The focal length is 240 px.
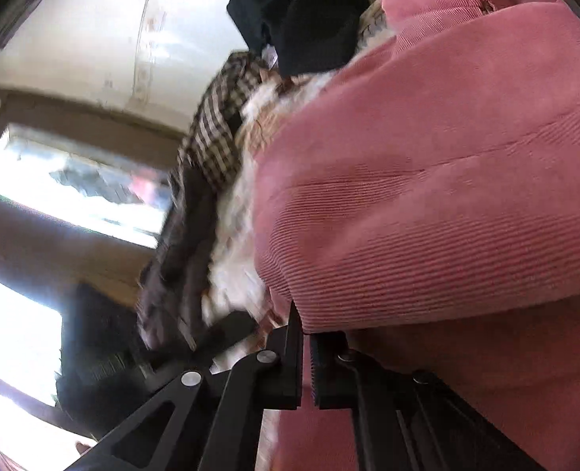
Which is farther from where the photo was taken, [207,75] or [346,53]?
[207,75]

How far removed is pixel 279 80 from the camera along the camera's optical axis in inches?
15.10

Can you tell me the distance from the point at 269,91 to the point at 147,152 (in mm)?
824

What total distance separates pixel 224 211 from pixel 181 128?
83.6 cm

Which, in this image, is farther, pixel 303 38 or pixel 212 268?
pixel 212 268

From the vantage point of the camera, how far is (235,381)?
61 mm

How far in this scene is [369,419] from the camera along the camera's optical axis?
0.04 metres

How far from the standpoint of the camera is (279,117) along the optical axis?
0.36 meters

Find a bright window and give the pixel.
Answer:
[80, 187]

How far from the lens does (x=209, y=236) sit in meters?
0.48

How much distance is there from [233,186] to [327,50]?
307mm

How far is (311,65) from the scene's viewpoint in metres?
0.32

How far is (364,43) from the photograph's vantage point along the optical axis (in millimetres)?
251

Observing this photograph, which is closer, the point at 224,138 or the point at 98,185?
the point at 224,138

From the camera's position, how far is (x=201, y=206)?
1.624ft

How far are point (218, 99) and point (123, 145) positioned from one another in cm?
69.7

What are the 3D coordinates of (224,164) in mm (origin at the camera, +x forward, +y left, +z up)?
(513, 147, 159)

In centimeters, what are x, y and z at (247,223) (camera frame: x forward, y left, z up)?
(35.2, 6.2, 1.8)

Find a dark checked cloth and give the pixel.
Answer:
(215, 132)
